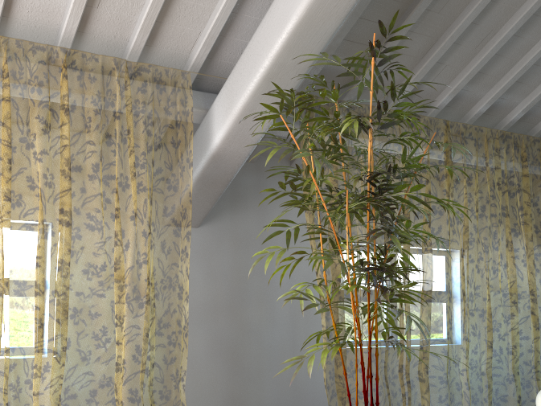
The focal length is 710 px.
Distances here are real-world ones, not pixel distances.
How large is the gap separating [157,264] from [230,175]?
518 centimetres

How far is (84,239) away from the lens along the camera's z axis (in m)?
10.8

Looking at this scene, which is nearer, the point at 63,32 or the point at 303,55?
the point at 303,55

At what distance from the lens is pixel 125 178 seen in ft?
35.5

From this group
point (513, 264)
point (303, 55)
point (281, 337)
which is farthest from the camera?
point (513, 264)

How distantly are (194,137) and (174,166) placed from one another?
585cm

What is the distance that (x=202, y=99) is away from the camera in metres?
5.01

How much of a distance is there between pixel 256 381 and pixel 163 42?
2729 millimetres

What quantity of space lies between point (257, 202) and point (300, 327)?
112cm

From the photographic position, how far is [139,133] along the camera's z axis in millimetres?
10937

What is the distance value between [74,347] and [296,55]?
745cm

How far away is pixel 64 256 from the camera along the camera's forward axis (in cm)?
1696

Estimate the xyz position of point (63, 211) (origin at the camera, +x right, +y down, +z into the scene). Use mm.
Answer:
(-4910, 200, 17105)

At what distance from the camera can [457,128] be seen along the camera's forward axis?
33.7ft

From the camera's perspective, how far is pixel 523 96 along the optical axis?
610 centimetres

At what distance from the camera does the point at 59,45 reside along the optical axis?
4448mm

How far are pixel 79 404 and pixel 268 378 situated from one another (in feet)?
17.7

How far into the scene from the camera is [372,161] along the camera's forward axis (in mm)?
3872

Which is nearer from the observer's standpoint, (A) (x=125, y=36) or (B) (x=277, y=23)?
(B) (x=277, y=23)

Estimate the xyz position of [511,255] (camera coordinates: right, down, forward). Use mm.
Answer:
(4824, 1044, 14106)

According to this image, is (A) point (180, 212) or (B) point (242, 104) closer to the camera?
(B) point (242, 104)

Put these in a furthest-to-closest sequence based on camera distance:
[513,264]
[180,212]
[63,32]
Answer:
[513,264]
[180,212]
[63,32]

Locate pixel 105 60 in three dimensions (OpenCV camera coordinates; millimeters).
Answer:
(-2489, -2144, 10997)
